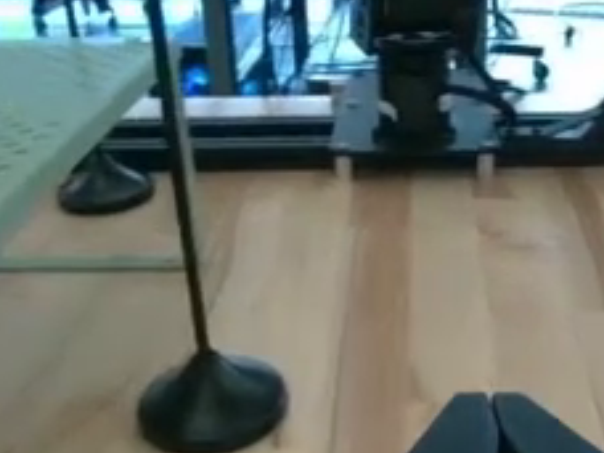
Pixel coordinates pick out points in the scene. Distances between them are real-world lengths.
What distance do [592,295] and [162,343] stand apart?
0.25m

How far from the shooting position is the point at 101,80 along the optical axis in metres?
0.43

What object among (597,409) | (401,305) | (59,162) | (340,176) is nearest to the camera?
(59,162)

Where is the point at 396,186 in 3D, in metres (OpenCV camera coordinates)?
(0.075, -0.030, 0.672)

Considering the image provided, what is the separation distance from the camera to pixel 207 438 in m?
0.39

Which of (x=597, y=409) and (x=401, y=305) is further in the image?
(x=401, y=305)

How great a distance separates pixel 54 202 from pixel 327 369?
0.33 metres

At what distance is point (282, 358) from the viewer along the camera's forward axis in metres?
0.46

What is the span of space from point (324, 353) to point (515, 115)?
0.33 m

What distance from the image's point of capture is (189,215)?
0.39 m

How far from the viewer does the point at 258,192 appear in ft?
2.23

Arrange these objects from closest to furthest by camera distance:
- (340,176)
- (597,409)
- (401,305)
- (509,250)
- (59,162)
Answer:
1. (59,162)
2. (597,409)
3. (401,305)
4. (509,250)
5. (340,176)

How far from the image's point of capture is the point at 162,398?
0.41 m

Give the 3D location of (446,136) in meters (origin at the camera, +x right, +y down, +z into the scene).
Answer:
(0.116, -0.071, 0.678)

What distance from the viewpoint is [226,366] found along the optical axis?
0.42 m

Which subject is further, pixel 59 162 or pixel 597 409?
pixel 597 409

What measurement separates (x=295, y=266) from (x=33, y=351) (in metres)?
0.17

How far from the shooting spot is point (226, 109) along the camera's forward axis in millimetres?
830

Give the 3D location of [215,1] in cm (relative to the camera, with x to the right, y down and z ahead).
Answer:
(-17.8, -48.7, 194.8)

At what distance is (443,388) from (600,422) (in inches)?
3.11

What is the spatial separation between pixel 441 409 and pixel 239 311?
15.0 centimetres

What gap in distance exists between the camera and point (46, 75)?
451 mm

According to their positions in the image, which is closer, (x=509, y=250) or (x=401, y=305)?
(x=401, y=305)
